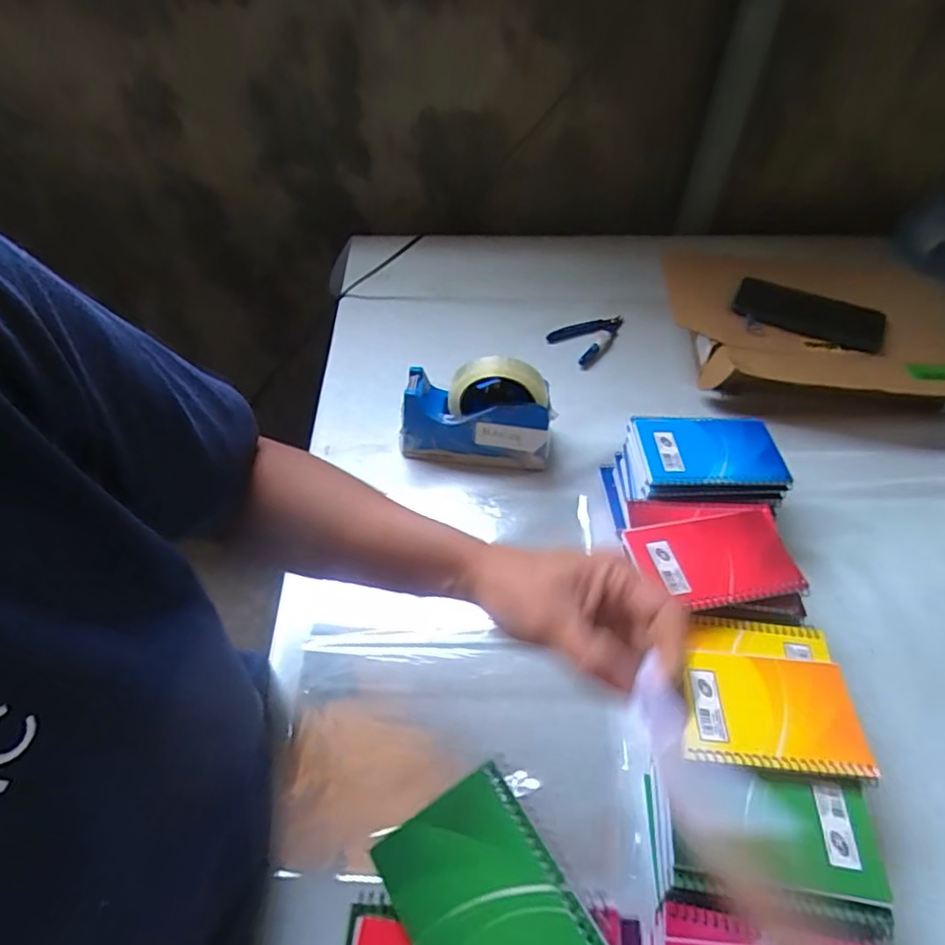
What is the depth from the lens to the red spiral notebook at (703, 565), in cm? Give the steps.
Opposite edges: (623, 534), (806, 589)
Actual size across the view ≈ 16.2 cm
Apparent size = √((806 - 623)² + (589 - 534)²) = 191 px
Focal length ≈ 570 px
Depth = focal length × actual size / apparent size = 570 × 16.2 / 191 = 48.3 cm
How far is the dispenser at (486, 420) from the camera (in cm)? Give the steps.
Opposite edges: (401, 414), (553, 414)
Actual size across the view ≈ 15.9 cm
Apparent size = 553 - 401 = 152 px
Depth = focal length × actual size / apparent size = 570 × 15.9 / 152 = 59.6 cm
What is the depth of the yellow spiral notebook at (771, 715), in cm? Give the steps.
Opposite edges: (685, 734), (872, 752)
Actual size across the view ≈ 13.6 cm
Apparent size = √((872 - 685)² + (752 - 734)²) = 188 px
Depth = focal length × actual size / apparent size = 570 × 13.6 / 188 = 41.2 cm
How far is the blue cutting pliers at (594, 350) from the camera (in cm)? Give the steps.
Opposite edges: (545, 338), (624, 322)
Actual size across the view ≈ 10.9 cm
Apparent size = √((624 - 545)² + (338 - 322)²) = 81 px
Depth = focal length × actual size / apparent size = 570 × 10.9 / 81 = 76.7 cm
